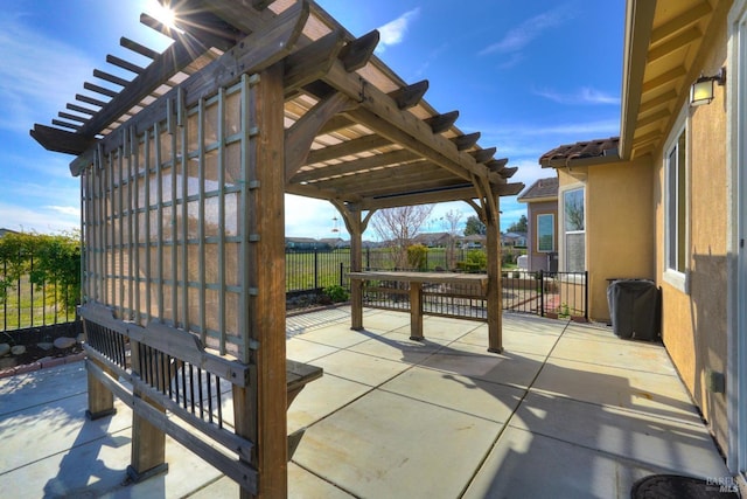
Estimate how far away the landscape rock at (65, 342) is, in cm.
435.9
